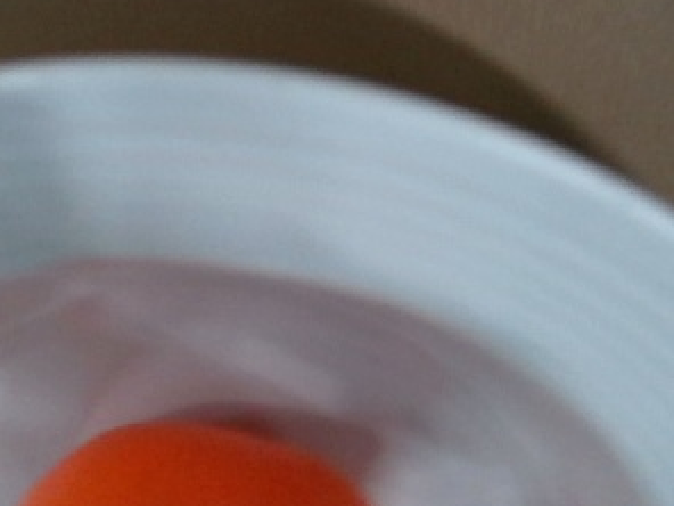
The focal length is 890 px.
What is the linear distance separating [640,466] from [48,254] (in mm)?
92

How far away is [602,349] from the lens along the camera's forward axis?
12.2 cm

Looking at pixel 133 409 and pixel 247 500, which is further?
pixel 133 409

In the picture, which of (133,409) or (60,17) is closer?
(60,17)

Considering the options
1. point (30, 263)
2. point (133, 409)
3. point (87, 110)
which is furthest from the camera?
point (133, 409)

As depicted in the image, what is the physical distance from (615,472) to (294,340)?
5.4 cm

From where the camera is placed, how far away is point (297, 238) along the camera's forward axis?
0.116 meters

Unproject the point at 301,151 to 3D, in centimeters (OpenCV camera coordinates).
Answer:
(-0.4, -1.2, 10.7)

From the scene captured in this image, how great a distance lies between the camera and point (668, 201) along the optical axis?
13.5 cm

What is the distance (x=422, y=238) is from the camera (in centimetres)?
11.5

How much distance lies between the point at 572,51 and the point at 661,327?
0.125 ft

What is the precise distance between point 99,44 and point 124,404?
6.3cm

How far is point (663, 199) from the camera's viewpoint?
13.5 centimetres

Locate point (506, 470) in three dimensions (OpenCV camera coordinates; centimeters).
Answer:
(2.9, 3.8, 15.5)

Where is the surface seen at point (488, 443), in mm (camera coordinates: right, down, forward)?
(26, 33, 152)

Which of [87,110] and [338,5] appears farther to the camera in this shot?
[338,5]

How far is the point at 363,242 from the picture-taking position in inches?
4.59

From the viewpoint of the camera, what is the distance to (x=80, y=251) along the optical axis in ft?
0.390

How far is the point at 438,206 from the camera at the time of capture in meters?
0.112

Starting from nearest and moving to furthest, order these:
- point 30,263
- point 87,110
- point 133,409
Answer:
point 87,110 < point 30,263 < point 133,409

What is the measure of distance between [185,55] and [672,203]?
74 millimetres

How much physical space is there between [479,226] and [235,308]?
0.044 meters

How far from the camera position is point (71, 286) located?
13.6 cm
